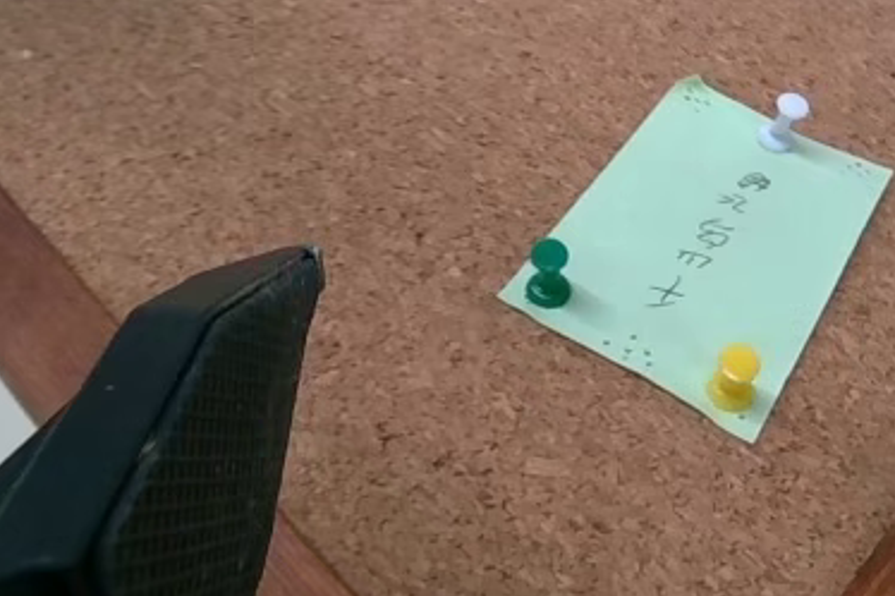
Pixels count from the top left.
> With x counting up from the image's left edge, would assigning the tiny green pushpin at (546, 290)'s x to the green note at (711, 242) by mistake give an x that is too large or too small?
too small
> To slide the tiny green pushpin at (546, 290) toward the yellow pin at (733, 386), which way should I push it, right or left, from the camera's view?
right
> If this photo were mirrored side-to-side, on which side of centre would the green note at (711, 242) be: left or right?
left
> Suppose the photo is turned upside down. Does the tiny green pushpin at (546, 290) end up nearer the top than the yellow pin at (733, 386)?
no
